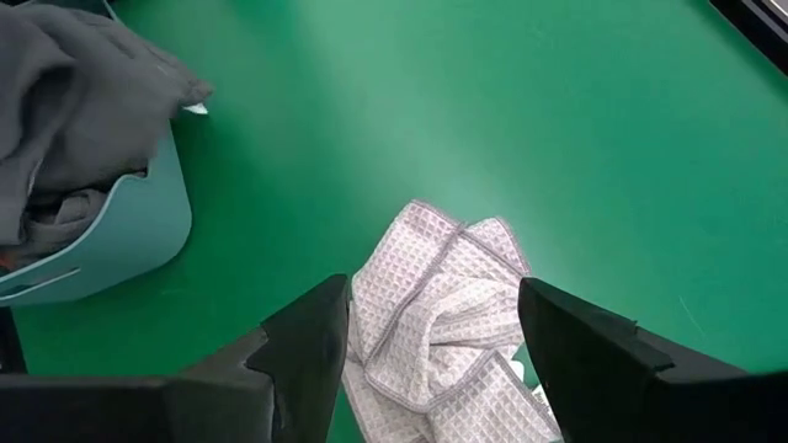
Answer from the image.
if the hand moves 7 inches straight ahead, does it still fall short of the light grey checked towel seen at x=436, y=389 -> no
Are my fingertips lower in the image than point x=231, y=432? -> no
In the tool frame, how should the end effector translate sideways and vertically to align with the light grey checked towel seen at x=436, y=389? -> right by 0.6 inches, down by 5.6 inches
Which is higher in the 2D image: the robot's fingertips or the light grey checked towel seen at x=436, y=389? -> the robot's fingertips
